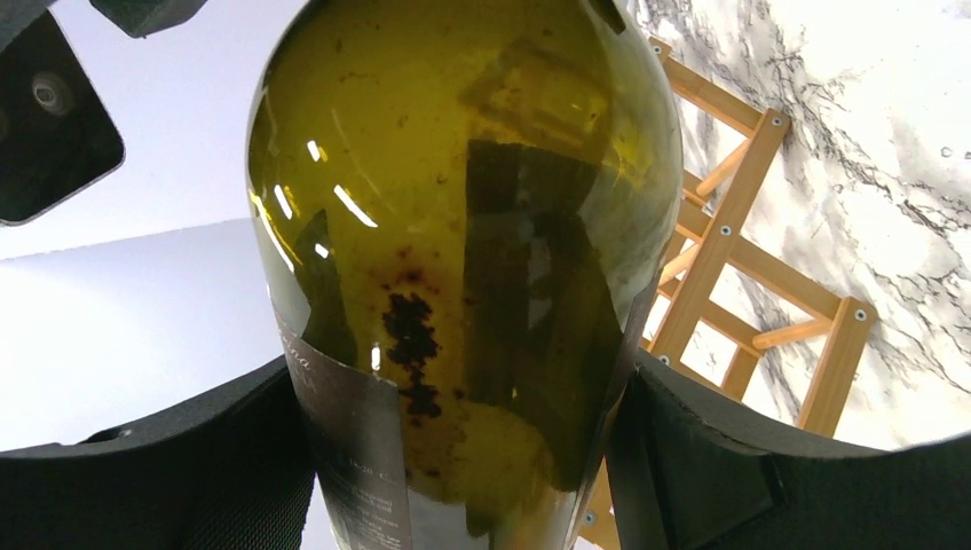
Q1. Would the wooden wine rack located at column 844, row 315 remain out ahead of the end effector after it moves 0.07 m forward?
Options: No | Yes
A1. Yes

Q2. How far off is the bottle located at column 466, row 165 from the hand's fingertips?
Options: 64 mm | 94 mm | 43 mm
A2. 94 mm

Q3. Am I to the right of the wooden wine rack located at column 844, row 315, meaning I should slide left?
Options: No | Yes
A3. No

